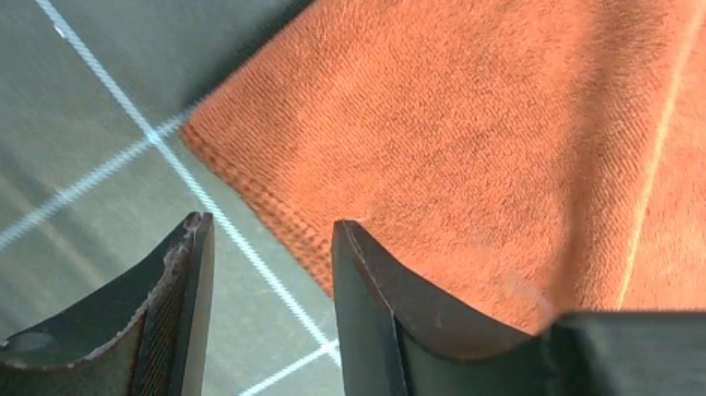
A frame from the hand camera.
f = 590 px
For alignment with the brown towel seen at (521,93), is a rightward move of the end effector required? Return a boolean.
true
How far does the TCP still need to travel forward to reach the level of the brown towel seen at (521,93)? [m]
about 0.050 meters
